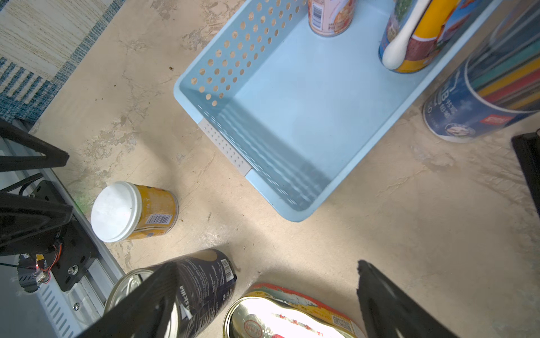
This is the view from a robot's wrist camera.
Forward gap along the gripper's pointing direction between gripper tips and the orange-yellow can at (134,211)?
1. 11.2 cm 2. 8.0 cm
1
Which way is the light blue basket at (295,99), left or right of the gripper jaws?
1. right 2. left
1
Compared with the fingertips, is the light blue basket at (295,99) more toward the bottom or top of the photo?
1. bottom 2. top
2
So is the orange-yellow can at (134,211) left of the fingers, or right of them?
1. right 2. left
2
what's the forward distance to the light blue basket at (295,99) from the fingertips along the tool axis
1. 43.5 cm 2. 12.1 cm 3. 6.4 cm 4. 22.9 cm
4
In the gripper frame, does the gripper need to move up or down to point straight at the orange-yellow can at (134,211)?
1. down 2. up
1
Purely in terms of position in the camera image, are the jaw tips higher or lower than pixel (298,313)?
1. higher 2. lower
1
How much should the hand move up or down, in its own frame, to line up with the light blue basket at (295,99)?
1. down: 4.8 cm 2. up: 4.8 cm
2
